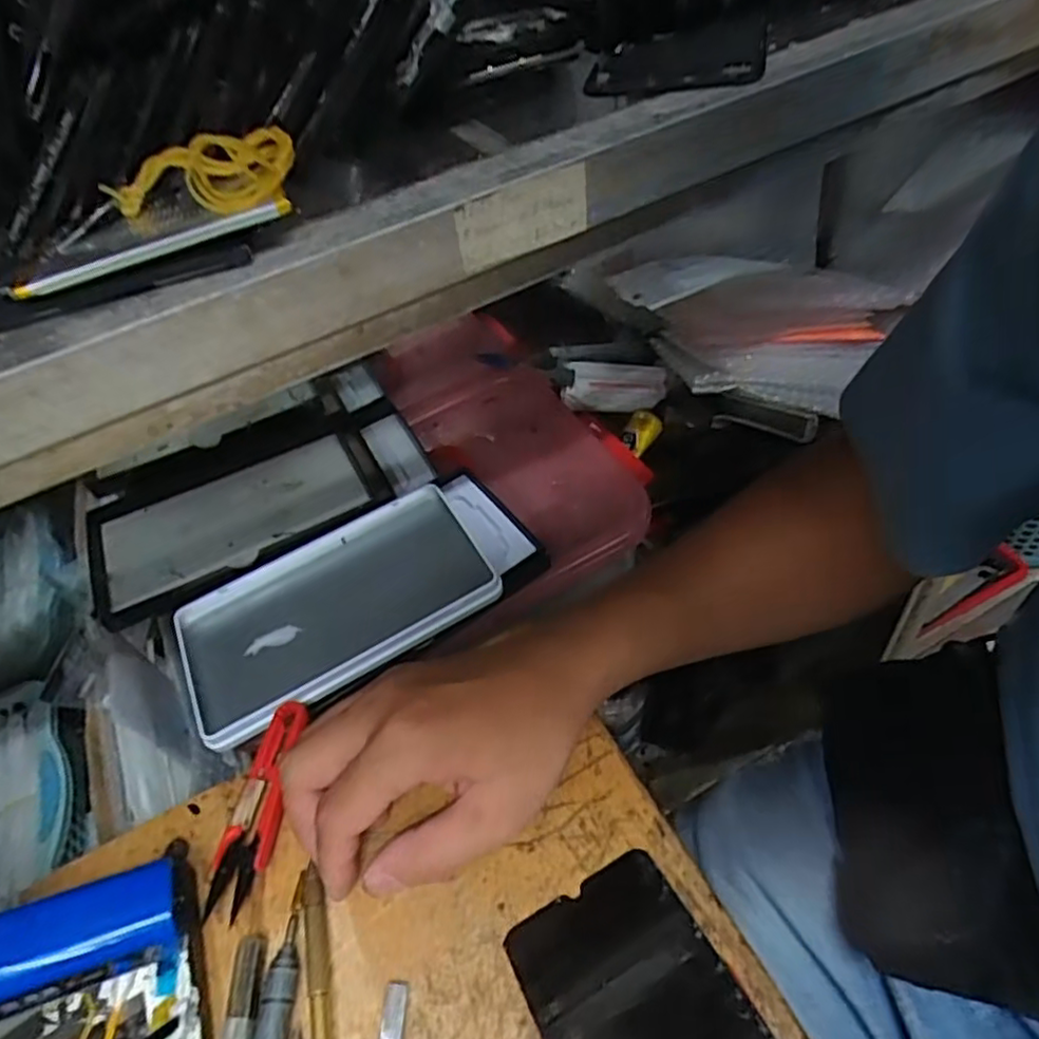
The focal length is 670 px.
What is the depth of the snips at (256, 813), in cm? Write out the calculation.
Edge pixels: (295, 702), (208, 920)
Physical size ≈ 11.3 cm
Size in the image = √((295 − 208)² + (920 − 702)²) = 235 px
Distance from the camera = focal length × physical size ÷ size in the image = 670 × 11.3 ÷ 235 = 32.2 cm
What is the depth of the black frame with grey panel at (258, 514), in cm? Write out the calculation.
Edge pixels: (88, 555), (393, 410)
Physical size ≈ 23.2 cm
Size in the image = √((393 − 88)² + (555 − 410)²) = 338 px
Distance from the camera = focal length × physical size ÷ size in the image = 670 × 23.2 ÷ 338 = 46.0 cm
